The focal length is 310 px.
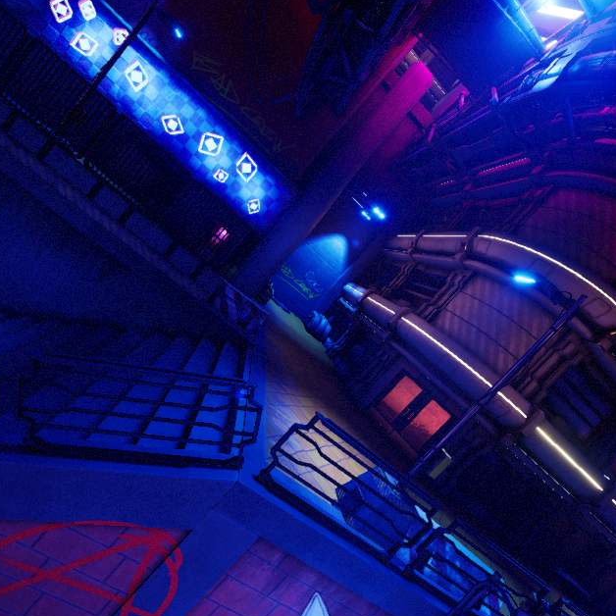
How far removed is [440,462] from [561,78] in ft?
39.7

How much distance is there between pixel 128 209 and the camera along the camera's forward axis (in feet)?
29.7

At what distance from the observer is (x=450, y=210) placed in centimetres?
2034

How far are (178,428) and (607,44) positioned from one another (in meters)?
15.8

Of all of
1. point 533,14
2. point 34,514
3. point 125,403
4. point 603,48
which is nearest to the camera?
point 34,514

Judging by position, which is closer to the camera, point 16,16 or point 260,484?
point 260,484

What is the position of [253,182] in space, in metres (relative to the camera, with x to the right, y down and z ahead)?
(-2.64, -6.07, 15.20)

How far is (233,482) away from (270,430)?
8.15 ft

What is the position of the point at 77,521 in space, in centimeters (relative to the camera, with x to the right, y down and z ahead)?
(-282, 261, 382)

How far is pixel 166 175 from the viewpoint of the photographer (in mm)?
15666

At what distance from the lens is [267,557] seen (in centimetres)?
466

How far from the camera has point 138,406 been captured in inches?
235

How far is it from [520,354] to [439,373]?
2990 mm

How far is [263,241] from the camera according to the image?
15.4 m

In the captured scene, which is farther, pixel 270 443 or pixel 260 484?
pixel 270 443

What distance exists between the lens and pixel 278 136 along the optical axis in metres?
15.6

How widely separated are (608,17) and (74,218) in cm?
1755

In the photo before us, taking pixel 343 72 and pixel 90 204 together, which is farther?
pixel 343 72

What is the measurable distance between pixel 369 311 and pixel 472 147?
9.09 m

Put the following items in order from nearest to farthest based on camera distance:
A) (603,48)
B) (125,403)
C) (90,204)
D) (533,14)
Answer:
1. (125,403)
2. (90,204)
3. (603,48)
4. (533,14)

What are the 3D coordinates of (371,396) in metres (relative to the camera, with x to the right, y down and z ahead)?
(2.78, 3.90, 13.81)

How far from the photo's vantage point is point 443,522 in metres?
9.66

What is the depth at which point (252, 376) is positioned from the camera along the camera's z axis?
7.95 meters
